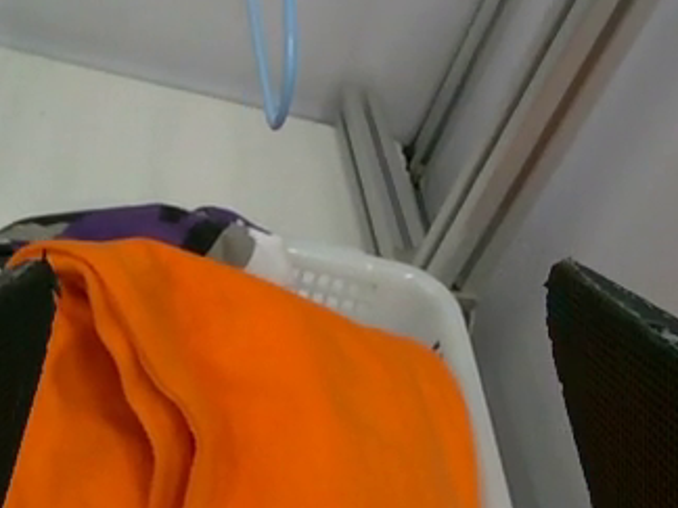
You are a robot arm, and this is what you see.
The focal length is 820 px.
What's the camera depth reading for point <281, 205>? No need to be exact. Answer: 0.72 m.
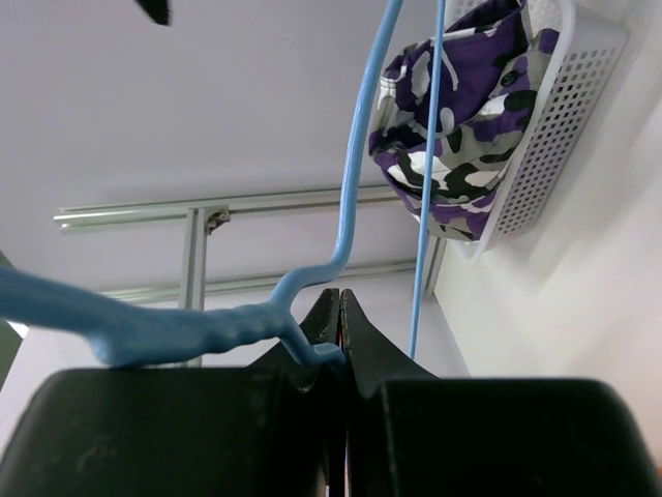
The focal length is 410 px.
What's the camera depth reading for point <391, 276>? No need to be exact. Answer: 1.06 m.
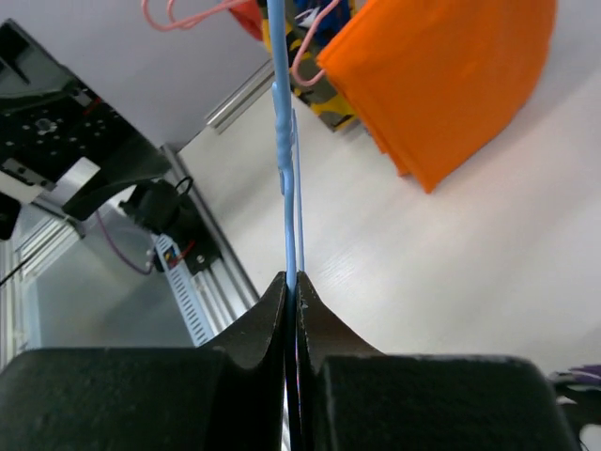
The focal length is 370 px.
What's the camera depth reading for point <266, 154>? No need to be exact. Answer: 0.73 m.
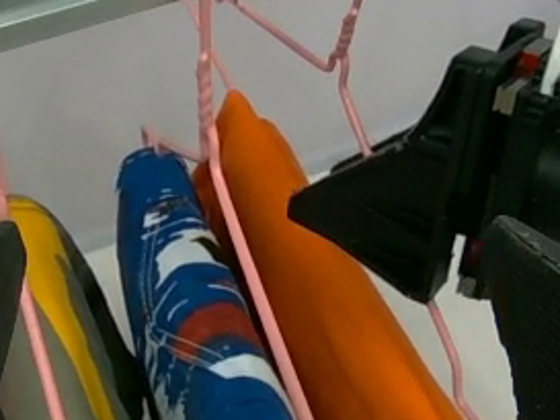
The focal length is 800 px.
What's the camera depth reading for point <401, 337>? No need to be exact. Answer: 0.40 m.
